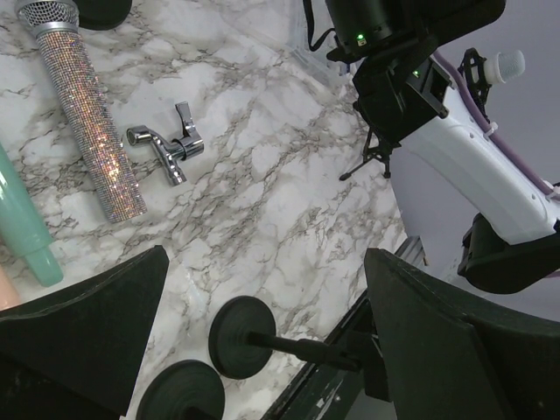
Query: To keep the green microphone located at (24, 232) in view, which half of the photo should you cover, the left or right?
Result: right
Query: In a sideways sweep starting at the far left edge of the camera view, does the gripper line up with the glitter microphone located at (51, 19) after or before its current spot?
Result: before
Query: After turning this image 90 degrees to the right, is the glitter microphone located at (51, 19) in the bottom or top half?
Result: top
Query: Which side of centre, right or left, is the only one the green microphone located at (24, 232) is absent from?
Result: right
